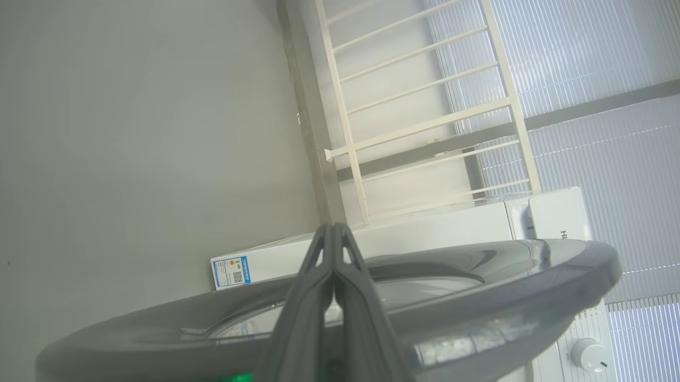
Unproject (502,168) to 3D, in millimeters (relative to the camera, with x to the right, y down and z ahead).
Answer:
(842, -90, 1329)

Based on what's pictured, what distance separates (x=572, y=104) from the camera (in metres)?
1.28

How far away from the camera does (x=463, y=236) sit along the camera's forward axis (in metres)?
0.44

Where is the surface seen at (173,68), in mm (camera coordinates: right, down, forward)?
(-445, -310, 659)

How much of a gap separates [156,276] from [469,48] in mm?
1601

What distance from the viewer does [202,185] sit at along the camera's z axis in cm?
65.5

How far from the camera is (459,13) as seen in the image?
1.31 meters

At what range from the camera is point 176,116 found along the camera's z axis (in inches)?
24.90

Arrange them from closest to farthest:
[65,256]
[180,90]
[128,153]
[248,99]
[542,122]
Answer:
[65,256] → [128,153] → [180,90] → [248,99] → [542,122]

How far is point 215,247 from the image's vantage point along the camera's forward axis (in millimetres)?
646

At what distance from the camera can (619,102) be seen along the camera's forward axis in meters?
1.22

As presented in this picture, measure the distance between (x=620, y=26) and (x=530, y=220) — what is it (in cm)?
154.2

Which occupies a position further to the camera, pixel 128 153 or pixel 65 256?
pixel 128 153

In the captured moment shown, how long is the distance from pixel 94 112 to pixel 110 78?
0.301ft

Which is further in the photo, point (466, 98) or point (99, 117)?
point (466, 98)

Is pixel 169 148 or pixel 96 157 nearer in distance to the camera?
pixel 96 157

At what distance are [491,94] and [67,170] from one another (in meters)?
1.59

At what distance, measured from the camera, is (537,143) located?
133.6 centimetres

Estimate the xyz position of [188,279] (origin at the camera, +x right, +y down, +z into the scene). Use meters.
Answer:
(-0.340, 0.210, 0.559)

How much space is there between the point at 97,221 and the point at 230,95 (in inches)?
21.72

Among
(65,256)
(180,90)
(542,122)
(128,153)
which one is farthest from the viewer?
(542,122)

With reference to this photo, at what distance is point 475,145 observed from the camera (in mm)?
1344

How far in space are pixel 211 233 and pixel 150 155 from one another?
231 mm
